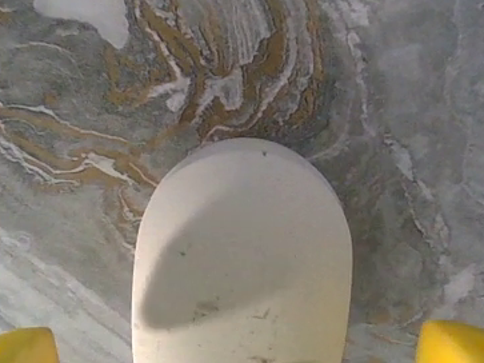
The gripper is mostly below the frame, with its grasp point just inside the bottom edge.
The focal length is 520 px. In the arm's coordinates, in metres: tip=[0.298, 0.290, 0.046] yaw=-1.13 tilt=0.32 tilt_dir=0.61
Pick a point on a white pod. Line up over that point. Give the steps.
White pod: at (244, 266)
Spot straight below the gripper: (239, 338)
Error right in the picture ≈ 0.001 m
Error up in the picture ≈ 0.014 m
Picture right, in the arm's axes = (cos(yaw), sin(yaw)) = (cos(-1.13), sin(-1.13)) = (0.427, -0.904)
Picture up, in the arm's axes = (-sin(yaw), cos(yaw)) = (0.904, 0.427)
Move = error right · picture right + error up · picture up = 0.001 · (0.427, -0.904) + 0.014 · (0.904, 0.427) = (0.013, 0.005) m
Goal = tip + move = (0.298, 0.290) + (0.013, 0.005) = (0.311, 0.295) m
Distance to move = √(0.013² + 0.005²) = 0.014 m
Lined up to begin with (within 0.02 m)? 0.014 < 0.02, so yes
